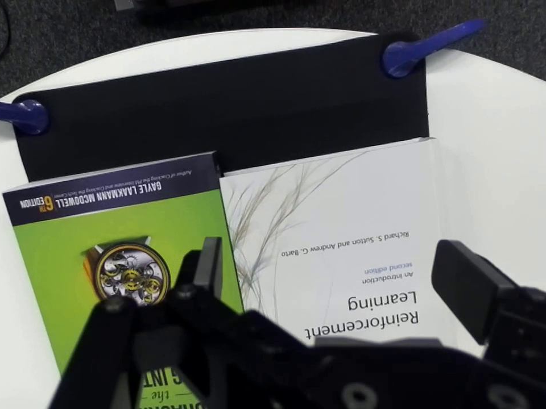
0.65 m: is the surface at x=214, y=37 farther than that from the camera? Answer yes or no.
No.
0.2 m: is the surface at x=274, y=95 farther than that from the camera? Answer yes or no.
Yes.
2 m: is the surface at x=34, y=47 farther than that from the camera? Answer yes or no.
No.
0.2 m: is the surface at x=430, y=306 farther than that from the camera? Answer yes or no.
Yes.
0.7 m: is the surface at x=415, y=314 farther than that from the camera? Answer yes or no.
No.
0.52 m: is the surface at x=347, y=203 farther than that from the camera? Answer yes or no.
No.
